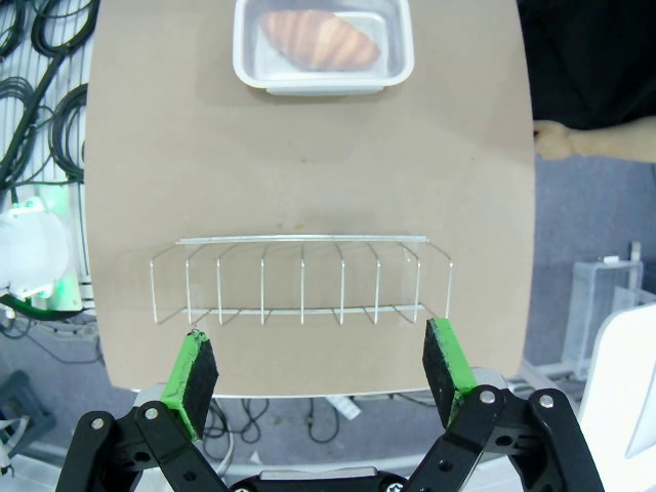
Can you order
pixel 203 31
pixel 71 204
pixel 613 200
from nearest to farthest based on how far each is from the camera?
pixel 203 31
pixel 71 204
pixel 613 200

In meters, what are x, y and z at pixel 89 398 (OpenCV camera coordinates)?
(-1.220, 0.732, 1.489)

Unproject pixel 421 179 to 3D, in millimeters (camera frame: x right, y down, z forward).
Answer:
(108, -88, 435)

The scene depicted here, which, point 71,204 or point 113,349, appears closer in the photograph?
point 113,349

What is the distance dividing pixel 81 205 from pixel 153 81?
289mm

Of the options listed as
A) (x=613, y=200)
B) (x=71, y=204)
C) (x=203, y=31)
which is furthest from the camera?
(x=613, y=200)

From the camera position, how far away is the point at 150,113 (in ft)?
1.39

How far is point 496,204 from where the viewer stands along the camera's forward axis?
439 millimetres

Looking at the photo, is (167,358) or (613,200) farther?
(613,200)

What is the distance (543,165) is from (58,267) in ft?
5.22

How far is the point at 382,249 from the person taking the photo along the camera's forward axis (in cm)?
44.1

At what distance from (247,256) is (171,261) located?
0.328ft

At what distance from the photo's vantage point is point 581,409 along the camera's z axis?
0.52 metres

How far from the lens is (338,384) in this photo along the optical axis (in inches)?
17.88

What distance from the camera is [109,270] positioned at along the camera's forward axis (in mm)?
436

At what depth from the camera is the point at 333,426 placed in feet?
5.09

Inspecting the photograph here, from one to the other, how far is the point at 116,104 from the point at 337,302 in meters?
0.40

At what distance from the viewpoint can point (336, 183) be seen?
17.10 inches

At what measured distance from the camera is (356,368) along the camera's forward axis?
1.485 ft

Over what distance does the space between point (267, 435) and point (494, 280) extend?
1449 mm

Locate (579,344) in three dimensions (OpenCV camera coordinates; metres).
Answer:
(1.140, 0.425, 1.416)

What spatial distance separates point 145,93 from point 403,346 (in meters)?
0.47
